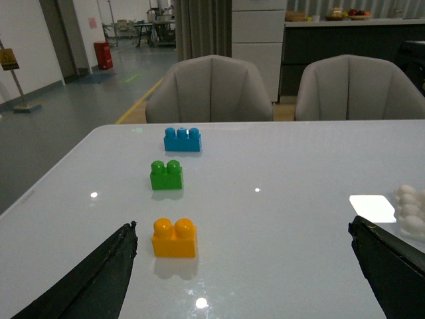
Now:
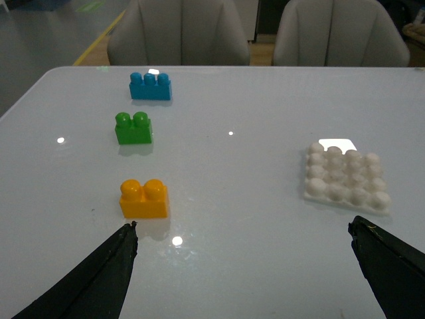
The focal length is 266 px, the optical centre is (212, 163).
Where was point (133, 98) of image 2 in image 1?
[166, 149]
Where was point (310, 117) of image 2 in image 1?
[334, 166]
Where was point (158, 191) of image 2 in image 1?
[188, 230]
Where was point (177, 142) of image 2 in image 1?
[206, 189]
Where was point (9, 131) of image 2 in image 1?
[58, 178]
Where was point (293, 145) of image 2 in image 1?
[318, 192]
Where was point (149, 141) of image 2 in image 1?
[180, 187]
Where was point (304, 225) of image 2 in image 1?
[333, 269]
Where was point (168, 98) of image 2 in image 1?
[198, 150]
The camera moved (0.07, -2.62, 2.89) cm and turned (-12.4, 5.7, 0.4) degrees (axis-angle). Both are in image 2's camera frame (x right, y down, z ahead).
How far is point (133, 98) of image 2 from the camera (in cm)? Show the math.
In image 1: (166, 149)
Lens distortion: small
With the camera's turn undone = (166, 149) rotated by (12.4, -5.7, -0.4) degrees = (136, 89)
Parallax in y = 89 - 98 = -9 px, too small to triangulate
Depth by eye ~ 64.3 cm
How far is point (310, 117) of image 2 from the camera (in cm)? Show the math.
In image 1: (334, 166)
Lens distortion: small
With the camera's turn undone = (334, 166) rotated by (12.4, -5.7, -0.4) degrees = (305, 108)
Parallax in y = 108 - 117 = -9 px, too small to triangulate
Depth by eye ~ 61.2 cm
